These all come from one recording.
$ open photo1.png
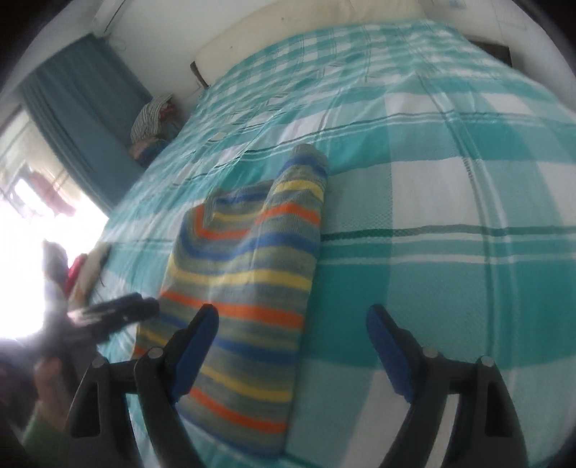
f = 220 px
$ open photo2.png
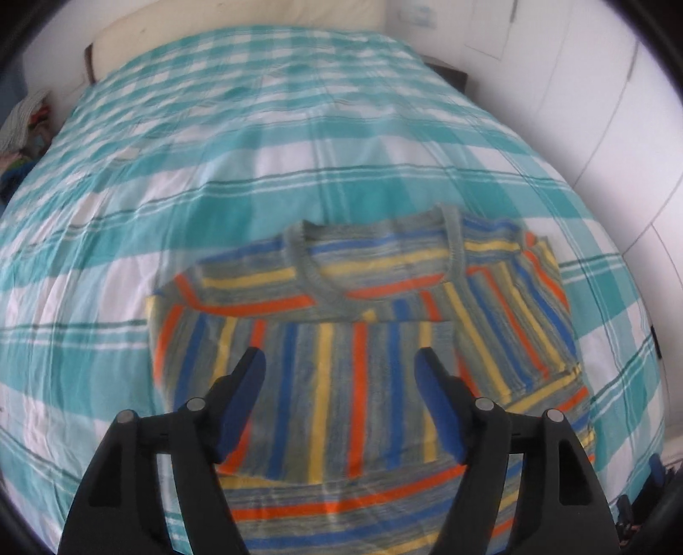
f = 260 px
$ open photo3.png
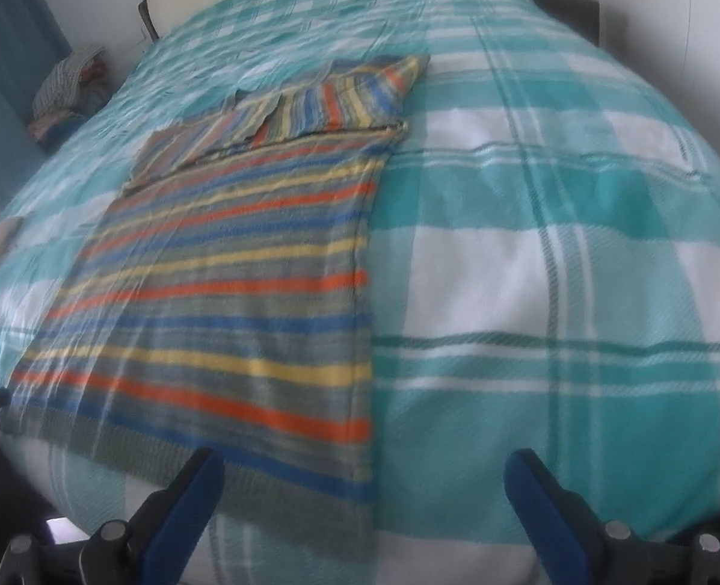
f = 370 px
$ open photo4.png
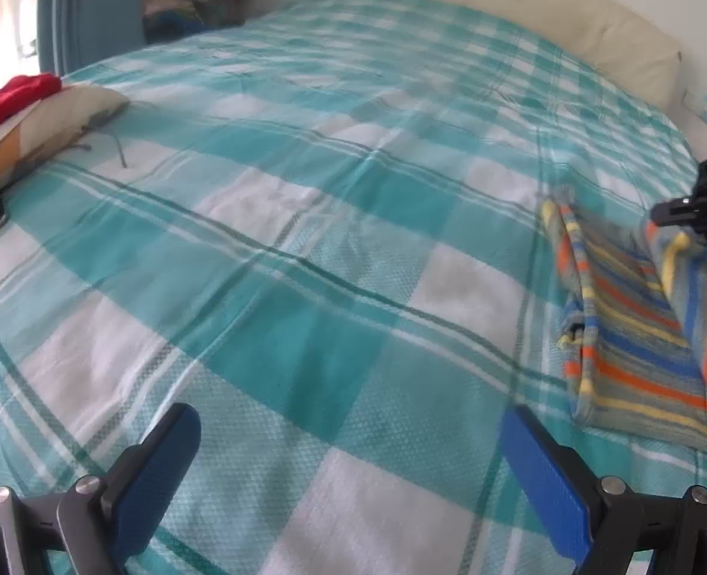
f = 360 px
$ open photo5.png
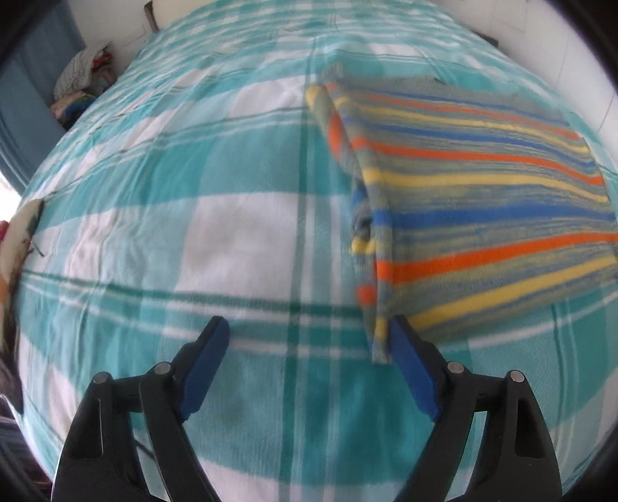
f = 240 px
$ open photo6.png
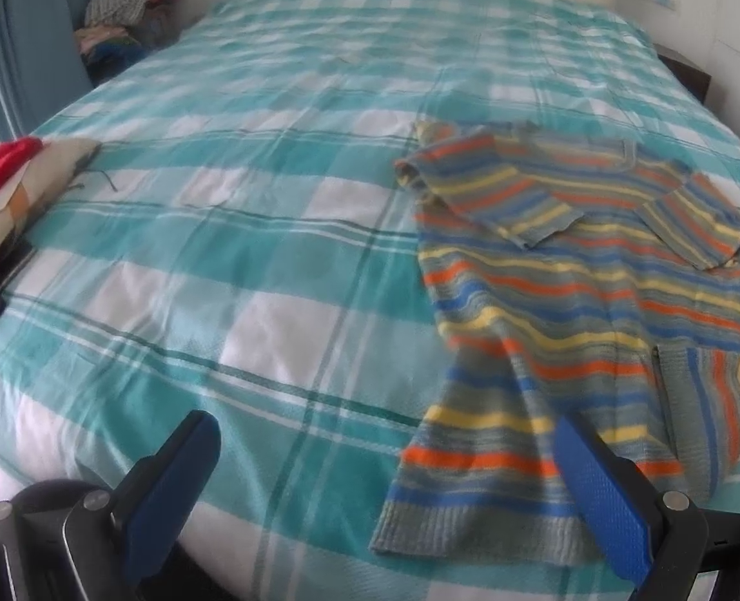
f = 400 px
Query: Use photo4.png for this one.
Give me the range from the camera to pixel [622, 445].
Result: around 6.2 in
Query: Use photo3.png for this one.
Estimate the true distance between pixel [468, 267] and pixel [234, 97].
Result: around 18.9 in
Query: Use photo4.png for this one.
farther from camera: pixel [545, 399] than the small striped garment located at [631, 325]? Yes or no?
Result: no
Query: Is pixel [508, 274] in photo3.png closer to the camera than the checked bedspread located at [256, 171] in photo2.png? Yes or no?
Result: yes
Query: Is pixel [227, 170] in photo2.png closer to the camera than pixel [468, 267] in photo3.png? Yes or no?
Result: no
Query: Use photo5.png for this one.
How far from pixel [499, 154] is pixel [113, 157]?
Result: around 16.7 in
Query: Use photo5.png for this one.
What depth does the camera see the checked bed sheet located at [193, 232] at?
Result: around 5.6 in
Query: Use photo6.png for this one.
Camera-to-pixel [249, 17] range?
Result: around 47.4 in
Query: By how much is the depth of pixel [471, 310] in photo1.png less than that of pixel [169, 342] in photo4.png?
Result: 3.4 in
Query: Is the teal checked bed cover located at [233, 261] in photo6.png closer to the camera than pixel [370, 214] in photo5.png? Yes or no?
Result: no
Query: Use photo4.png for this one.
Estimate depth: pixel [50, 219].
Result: around 9.0 in
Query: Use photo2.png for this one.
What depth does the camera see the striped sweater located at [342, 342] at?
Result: around 7.6 in
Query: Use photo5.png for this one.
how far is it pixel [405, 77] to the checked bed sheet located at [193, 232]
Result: around 10.7 in
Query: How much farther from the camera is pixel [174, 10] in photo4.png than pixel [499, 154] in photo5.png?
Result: 43.7 in
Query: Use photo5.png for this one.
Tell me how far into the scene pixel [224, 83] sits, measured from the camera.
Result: around 9.6 in
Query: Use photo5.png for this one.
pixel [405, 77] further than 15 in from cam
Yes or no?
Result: no
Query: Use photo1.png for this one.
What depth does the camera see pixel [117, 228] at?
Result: around 23.5 in
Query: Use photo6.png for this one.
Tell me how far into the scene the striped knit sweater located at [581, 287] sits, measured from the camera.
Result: around 11.4 in
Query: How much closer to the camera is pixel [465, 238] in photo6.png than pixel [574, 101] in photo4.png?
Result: 21.0 in
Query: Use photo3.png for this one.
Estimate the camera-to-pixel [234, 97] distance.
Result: around 19.2 in
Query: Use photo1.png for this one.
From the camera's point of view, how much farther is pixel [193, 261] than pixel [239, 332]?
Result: around 3.3 in
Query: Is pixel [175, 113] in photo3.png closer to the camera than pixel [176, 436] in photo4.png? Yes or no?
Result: no
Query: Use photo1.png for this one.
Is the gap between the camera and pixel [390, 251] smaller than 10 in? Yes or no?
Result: yes
